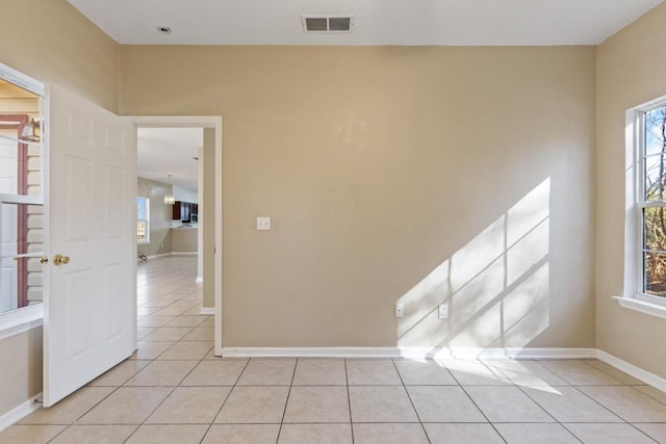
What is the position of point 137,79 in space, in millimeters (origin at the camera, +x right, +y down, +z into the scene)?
(-1708, -1248, 2725)

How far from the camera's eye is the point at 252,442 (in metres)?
1.69

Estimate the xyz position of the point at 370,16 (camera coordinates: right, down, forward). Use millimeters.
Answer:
(288, -1560, 2355)

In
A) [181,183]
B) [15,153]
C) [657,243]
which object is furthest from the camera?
[181,183]

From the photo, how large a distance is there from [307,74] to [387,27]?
75 centimetres

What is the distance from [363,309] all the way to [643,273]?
7.32 feet

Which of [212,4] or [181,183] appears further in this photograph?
[181,183]

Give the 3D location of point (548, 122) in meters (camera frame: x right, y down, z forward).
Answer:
(1.89, -0.87, 2.72)

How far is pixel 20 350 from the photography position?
6.27ft

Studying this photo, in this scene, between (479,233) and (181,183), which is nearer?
(479,233)

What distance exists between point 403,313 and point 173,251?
11.0 m

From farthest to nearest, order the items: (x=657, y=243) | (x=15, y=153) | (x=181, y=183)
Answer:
1. (x=181, y=183)
2. (x=657, y=243)
3. (x=15, y=153)

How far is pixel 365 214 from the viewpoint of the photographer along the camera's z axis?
273cm

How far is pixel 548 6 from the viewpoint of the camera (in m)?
2.25

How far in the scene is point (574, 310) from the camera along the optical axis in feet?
8.97

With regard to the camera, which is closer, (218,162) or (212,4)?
(212,4)

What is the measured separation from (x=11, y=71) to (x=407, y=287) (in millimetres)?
3093

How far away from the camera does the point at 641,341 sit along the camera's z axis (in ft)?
7.72

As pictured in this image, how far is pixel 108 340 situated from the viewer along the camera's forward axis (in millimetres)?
2451

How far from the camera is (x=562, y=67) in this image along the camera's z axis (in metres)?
2.72

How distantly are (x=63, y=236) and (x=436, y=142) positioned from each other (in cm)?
288

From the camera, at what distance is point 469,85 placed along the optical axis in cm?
272

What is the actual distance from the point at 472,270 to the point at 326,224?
1.35 metres
